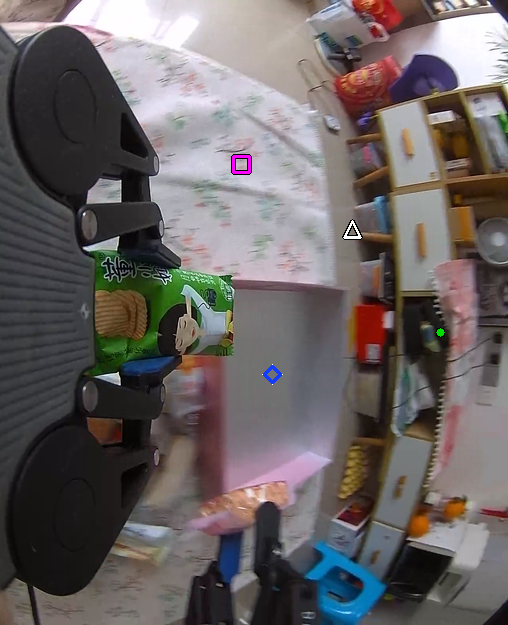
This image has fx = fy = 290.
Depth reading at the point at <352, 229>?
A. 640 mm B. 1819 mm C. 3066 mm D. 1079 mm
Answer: D
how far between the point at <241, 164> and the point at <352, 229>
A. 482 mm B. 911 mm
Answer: B
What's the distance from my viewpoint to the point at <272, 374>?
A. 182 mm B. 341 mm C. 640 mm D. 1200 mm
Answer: B
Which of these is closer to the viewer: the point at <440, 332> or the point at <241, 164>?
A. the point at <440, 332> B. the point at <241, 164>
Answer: B
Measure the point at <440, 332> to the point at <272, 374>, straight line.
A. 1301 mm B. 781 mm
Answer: B
